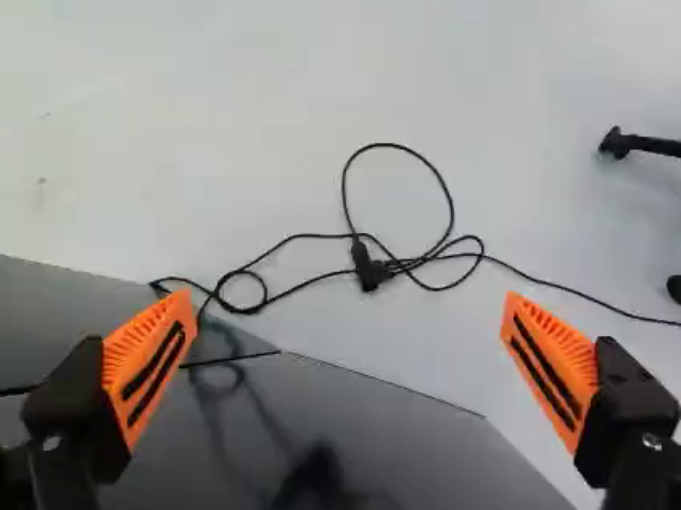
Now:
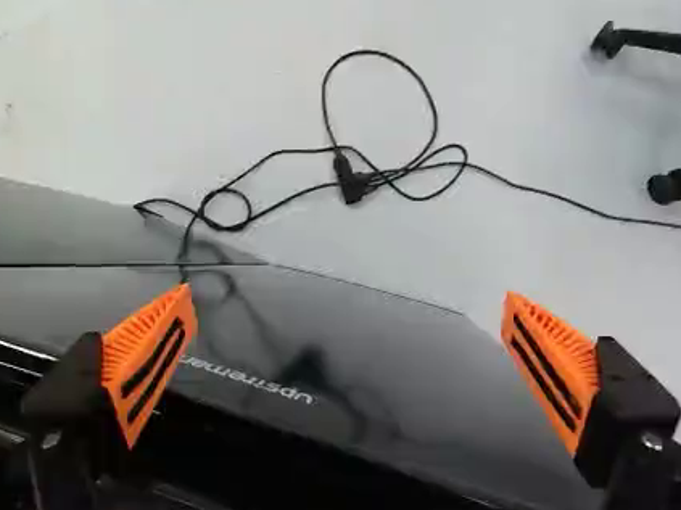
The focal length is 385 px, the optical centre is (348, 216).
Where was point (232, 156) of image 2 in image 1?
[254, 242]
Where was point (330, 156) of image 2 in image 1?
[348, 243]
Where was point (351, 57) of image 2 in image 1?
[371, 148]
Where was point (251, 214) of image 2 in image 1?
[267, 298]
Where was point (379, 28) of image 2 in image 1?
[398, 124]
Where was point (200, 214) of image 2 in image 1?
[215, 295]
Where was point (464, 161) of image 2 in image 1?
[481, 253]
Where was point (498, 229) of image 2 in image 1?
hidden
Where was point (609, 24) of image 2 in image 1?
[616, 129]
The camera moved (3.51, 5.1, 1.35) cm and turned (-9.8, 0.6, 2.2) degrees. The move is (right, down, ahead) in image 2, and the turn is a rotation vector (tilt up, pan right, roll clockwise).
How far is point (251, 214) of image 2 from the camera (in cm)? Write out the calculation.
Match in image 1: (267, 298)
Lens distortion: small
Without the rotation = (267, 298) rotated by (9.8, -0.6, -2.2) degrees = (266, 234)
Shift in y = 234 − 214 = 20 px
Pixels from centre = 234 − 216 = 18 px
Depth = (focal length × move down − pixels from centre × move ahead) ÷ shift = (385 × 5.1 − 18 × 1.35) ÷ 20 = (1963.5 − 24.3) ÷ 20 = 1939.2 ÷ 20 = 97.0 cm
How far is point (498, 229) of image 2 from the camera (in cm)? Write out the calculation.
Match in image 1: hidden, so can't triangulate
Depth by eye ≈ 91.0 cm
